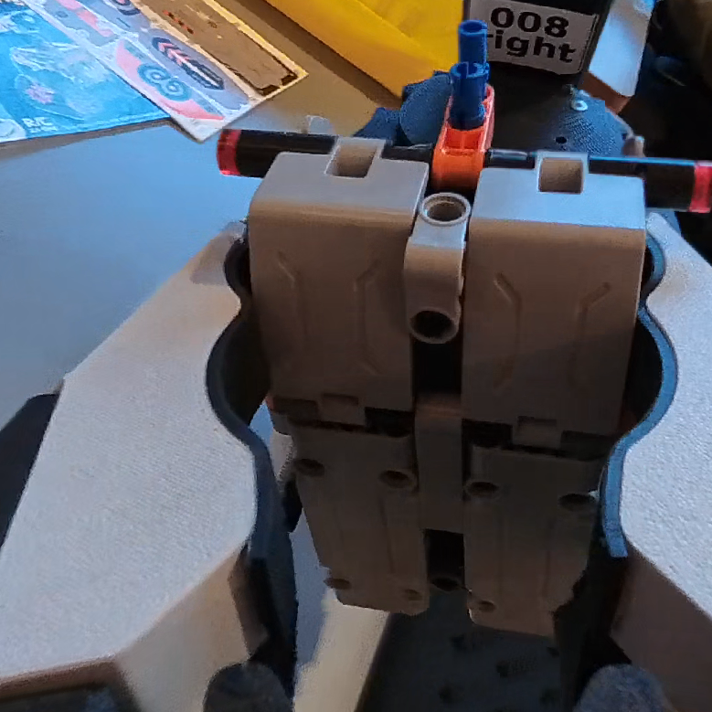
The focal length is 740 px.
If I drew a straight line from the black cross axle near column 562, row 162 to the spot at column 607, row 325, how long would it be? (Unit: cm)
Looks like 2.6 cm.
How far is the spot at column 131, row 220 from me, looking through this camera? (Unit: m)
Around 0.402 m.
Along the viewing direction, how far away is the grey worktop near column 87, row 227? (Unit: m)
About 0.389 m from the camera.
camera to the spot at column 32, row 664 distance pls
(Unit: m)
Around 0.069 m.
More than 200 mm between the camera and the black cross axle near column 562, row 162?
no
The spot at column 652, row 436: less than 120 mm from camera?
yes
